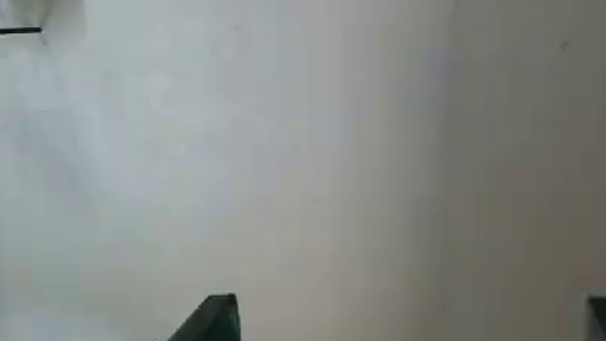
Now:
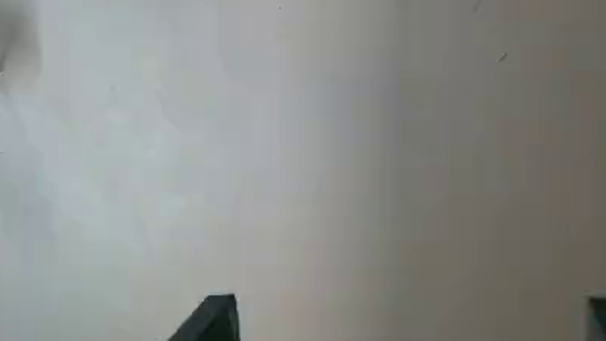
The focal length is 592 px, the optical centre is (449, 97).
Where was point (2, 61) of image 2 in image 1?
[45, 18]
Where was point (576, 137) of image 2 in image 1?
out of view
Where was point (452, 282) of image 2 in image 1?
[491, 268]
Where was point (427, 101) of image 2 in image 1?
[479, 84]
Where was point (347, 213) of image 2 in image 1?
[389, 193]
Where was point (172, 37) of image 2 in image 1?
[220, 3]
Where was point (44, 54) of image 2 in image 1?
[88, 13]
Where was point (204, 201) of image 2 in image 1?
[245, 172]
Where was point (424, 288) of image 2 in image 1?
[462, 272]
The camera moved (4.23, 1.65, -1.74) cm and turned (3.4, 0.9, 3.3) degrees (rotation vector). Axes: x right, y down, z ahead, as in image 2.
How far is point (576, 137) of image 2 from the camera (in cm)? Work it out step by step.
Match in image 1: out of view, so can't triangulate
Estimated depth ≈ 58.4 cm
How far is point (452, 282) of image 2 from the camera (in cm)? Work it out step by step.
Match in image 1: (491, 268)
Lens distortion: small
With the camera's turn undone = (491, 268) rotated by (-3.4, -0.9, -3.3) degrees = (493, 304)
Shift in x = 493 - 452 = 41 px
Pixels from centre = 493 - 449 = 44 px
Depth = (focal length · move right - pixels from centre · move ahead) / shift = (592 · 4.23 - 44 · (-1.74)) / 41 = (2504.16 - (-76.56)) / 41 = 2580.72 / 41 = 62.9 cm
